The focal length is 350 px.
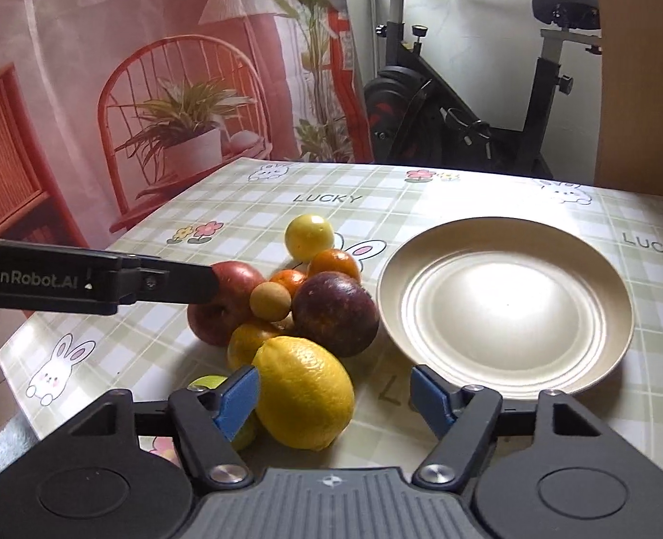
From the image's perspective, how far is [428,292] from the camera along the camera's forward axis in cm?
26.9

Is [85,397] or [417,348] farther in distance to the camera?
[85,397]

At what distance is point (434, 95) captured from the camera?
1.054 metres

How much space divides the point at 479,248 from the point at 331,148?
36.29 inches

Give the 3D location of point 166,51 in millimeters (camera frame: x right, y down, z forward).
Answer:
(-354, -475, 609)

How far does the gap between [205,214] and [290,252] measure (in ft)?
0.744

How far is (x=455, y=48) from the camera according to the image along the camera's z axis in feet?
3.783

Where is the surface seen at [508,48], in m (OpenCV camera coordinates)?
(0.629, -0.794, 0.981)

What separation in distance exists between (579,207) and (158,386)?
1.535ft

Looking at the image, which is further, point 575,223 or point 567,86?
point 567,86

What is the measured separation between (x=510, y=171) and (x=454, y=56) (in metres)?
0.595

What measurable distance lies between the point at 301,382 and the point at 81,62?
746mm

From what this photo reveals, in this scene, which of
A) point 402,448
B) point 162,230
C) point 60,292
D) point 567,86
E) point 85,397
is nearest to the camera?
point 60,292

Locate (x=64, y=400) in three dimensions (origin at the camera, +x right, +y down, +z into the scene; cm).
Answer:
(-24.3, 11.6, 24.1)

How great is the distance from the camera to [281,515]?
4.5 cm

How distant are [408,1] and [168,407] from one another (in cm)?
161.2

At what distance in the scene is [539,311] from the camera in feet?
0.756

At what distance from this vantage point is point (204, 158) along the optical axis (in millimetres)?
747

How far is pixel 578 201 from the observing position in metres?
0.354

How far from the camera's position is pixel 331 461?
17.9 cm

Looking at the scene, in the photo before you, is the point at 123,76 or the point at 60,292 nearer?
the point at 60,292

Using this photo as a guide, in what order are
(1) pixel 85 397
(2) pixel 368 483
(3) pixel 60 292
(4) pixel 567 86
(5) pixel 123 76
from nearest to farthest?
(2) pixel 368 483, (3) pixel 60 292, (1) pixel 85 397, (5) pixel 123 76, (4) pixel 567 86

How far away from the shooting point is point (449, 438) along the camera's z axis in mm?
67
